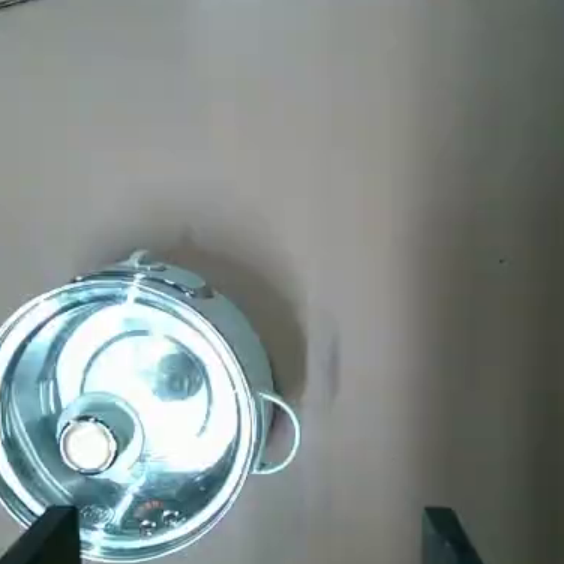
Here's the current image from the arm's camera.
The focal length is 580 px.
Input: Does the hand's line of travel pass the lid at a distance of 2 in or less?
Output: No
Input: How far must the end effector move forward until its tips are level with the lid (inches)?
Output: Approx. 12 in
